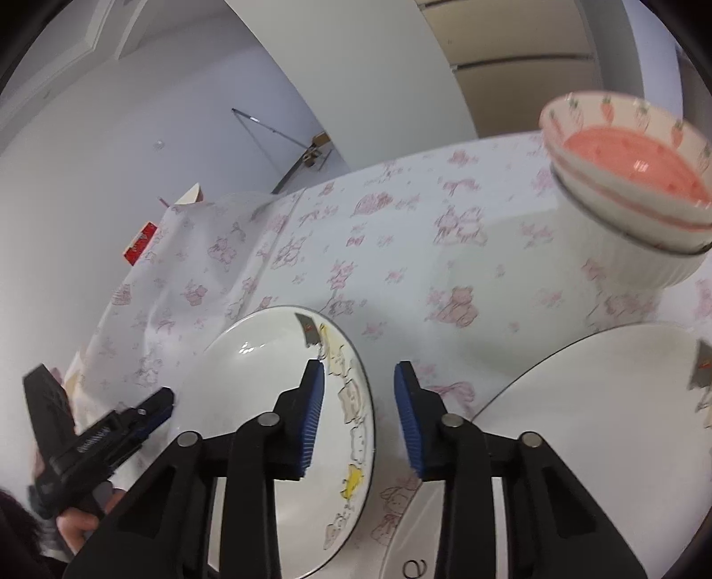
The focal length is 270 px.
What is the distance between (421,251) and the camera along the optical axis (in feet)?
0.677

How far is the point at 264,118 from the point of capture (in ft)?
7.946

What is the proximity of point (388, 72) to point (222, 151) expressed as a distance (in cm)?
179.3

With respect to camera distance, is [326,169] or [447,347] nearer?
[447,347]

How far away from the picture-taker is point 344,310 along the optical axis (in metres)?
0.211

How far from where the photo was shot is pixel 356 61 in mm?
1037

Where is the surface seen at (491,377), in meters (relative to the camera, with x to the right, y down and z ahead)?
(0.073, 0.043, 0.130)

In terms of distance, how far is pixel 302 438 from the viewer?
7.1cm

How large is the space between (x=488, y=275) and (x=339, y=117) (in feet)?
5.377

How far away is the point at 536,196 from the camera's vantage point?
0.178m

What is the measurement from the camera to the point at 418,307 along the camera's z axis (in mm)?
179

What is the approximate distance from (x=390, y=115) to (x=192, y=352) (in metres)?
1.547

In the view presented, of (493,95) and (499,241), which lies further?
(493,95)

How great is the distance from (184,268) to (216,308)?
80 mm

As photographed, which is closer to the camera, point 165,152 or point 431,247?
point 431,247

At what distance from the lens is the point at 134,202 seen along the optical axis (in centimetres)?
150.3

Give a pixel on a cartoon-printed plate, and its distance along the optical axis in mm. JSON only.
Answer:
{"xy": [248, 382], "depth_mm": 213}

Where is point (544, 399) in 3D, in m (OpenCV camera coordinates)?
(0.077, 0.041, 0.085)
